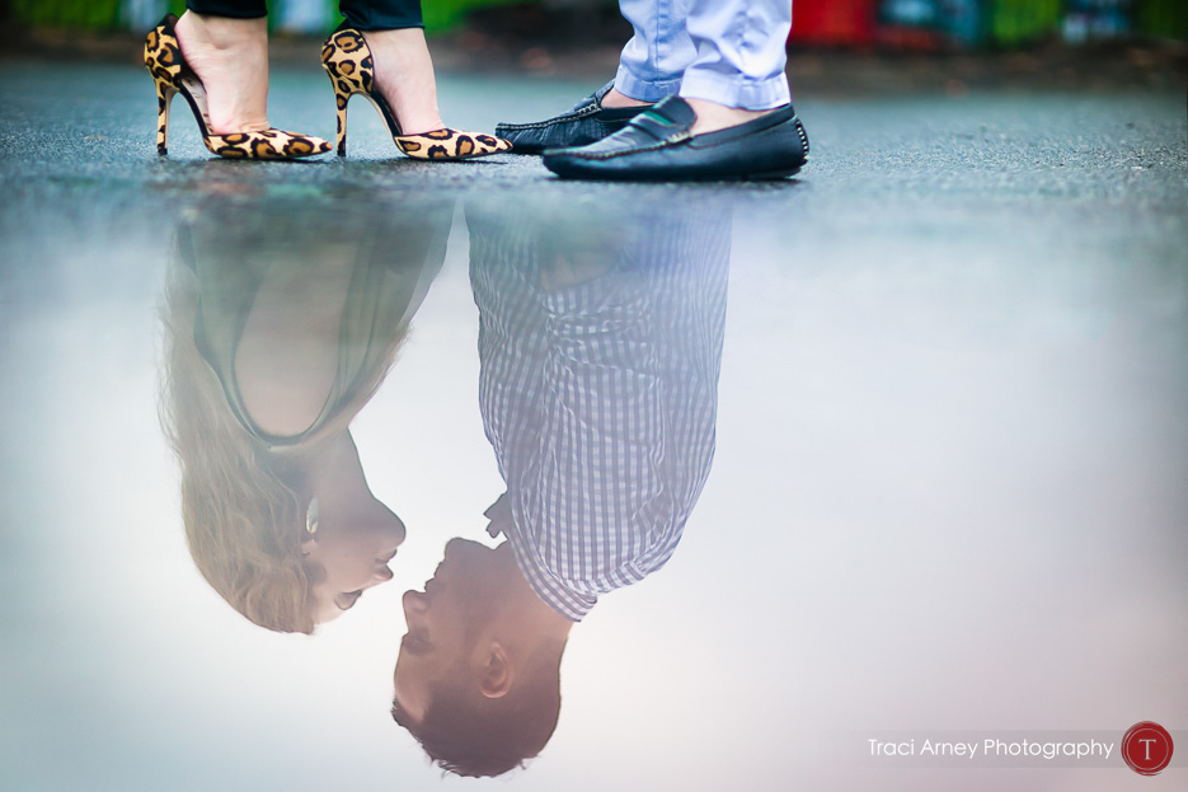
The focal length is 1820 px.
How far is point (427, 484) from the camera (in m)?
1.20
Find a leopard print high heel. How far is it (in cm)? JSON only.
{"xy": [362, 81], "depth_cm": 203.2}
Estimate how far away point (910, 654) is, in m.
1.08
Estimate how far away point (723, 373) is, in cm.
132.0
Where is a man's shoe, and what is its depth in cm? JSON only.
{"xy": [686, 150], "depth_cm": 195.0}
